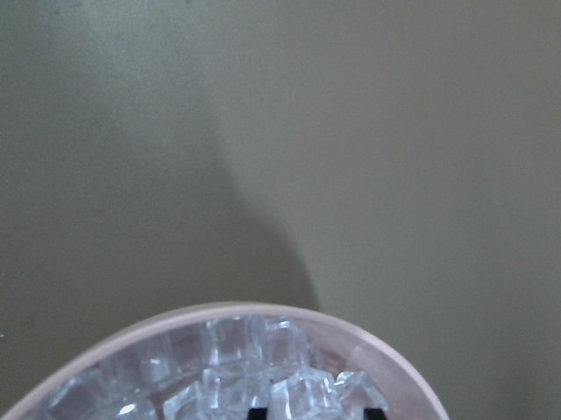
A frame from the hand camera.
pixel (10, 51) compared to pixel (452, 218), nearer	pixel (10, 51)
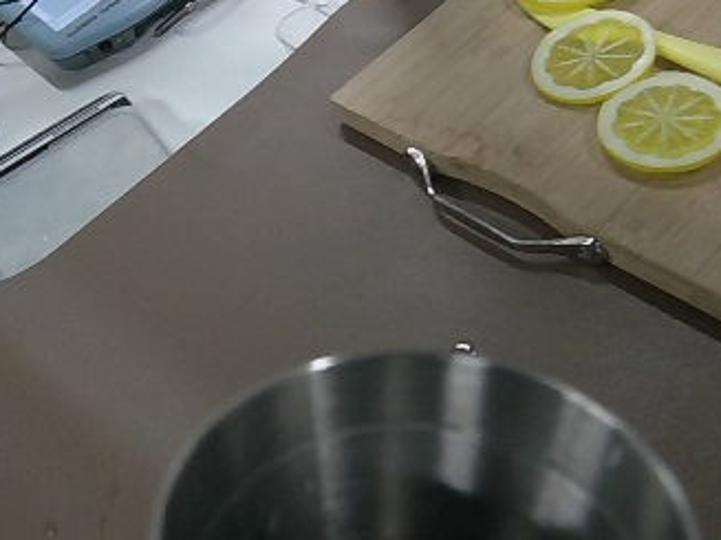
pixel (691, 126) compared to pixel (195, 479), nearer	pixel (195, 479)
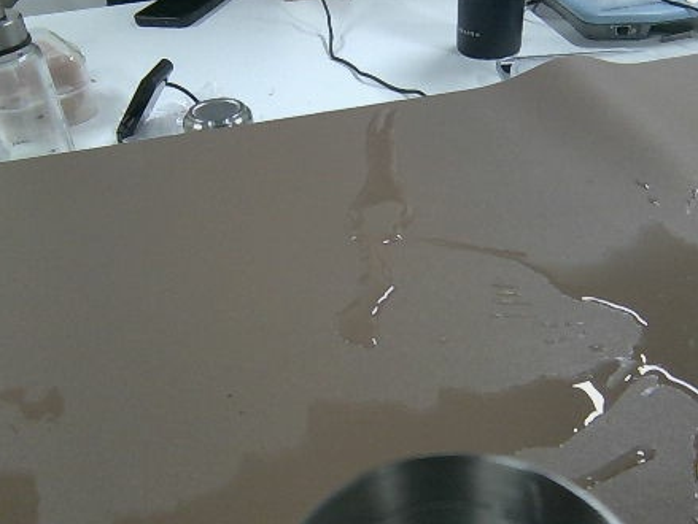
pixel (296, 18) compared to pixel (96, 504), nearer	pixel (96, 504)
